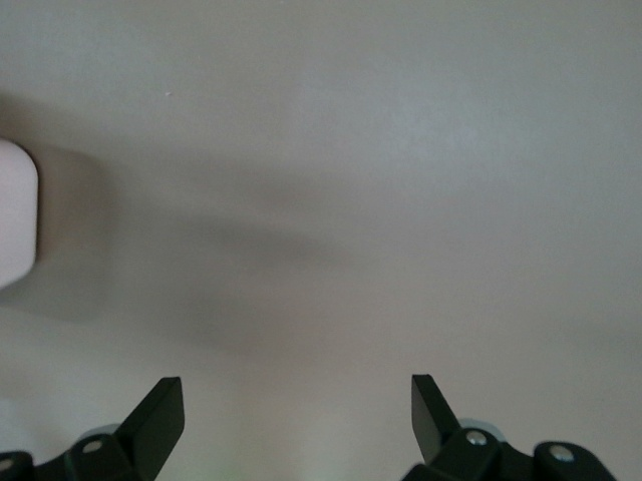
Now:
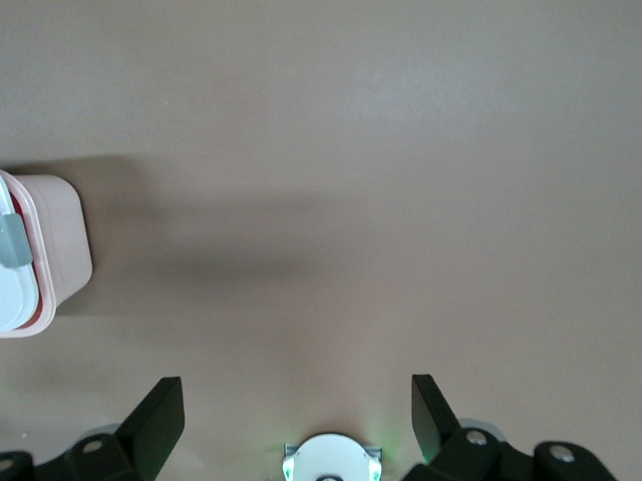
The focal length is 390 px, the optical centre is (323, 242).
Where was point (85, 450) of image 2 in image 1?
on the gripper
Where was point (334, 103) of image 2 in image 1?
[365, 143]
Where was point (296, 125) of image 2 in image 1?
[314, 157]
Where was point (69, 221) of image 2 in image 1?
[16, 204]
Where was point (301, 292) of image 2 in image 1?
[274, 344]
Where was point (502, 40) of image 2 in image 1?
[576, 121]
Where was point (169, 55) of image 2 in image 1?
[184, 38]
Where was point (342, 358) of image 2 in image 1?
[302, 426]
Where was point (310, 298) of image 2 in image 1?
[282, 353]
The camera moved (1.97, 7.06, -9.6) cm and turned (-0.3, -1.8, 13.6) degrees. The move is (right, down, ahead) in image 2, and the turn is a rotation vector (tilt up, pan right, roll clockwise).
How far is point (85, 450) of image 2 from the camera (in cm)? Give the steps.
In image 1: it moves with the camera, so can't triangulate
Estimated depth ≈ 10.2 cm
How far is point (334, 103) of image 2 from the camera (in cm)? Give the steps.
In image 1: (365, 143)
Lens distortion: small
With the camera's turn undone = (365, 143) rotated by (0.3, 1.8, -13.6) degrees = (353, 132)
Disparity in y = 132 - 103 = 29 px
Pixels from centre = 132 - 242 = -110 px
Depth = (focal length × move down - pixels from centre × move ahead) / disparity = (390 × 7.06 - (-110) × (-9.6)) / 29 = (2753.4 - 1056) / 29 = 1697.4 / 29 = 58.5 cm
